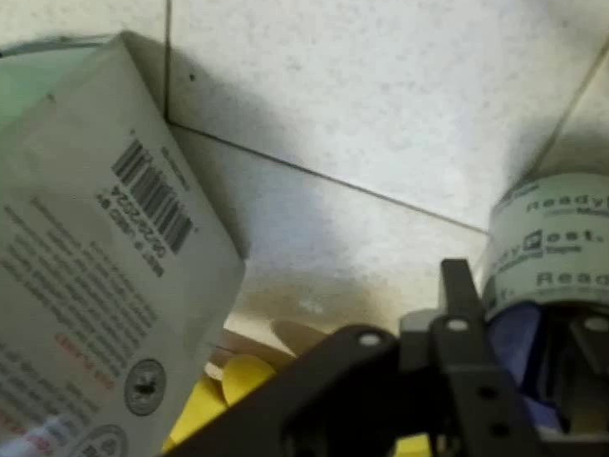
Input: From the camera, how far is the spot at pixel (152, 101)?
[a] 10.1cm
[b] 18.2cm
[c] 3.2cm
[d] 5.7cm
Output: b
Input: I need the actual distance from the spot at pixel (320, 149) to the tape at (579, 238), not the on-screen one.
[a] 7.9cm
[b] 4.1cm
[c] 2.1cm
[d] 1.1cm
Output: a
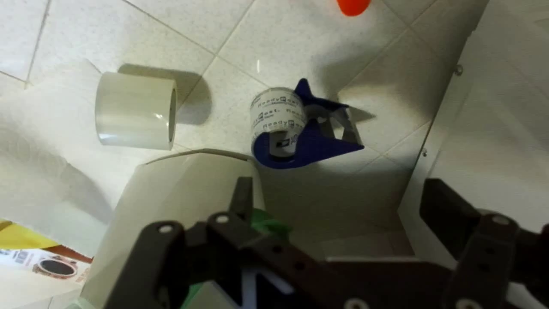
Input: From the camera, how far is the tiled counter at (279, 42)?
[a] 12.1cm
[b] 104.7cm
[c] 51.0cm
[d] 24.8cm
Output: d
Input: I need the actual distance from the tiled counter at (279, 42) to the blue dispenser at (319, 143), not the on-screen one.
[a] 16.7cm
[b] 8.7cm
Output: b
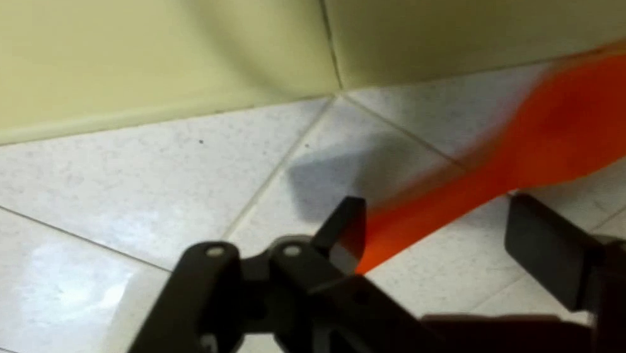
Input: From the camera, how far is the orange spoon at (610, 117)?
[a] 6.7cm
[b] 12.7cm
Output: b
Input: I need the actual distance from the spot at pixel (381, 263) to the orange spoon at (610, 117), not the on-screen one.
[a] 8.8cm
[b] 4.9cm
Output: a
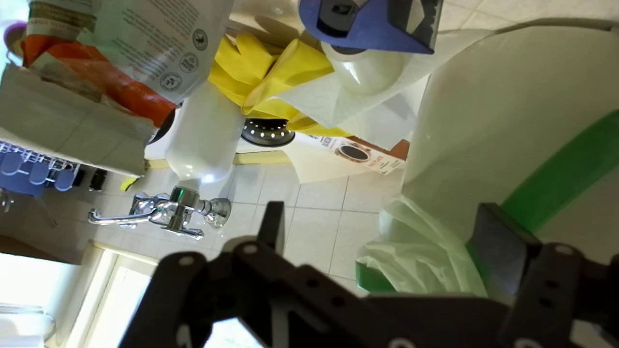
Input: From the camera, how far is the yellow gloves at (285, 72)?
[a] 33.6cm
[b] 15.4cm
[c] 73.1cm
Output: a
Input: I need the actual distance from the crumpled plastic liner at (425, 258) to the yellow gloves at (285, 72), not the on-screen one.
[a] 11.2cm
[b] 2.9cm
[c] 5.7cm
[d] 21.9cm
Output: d
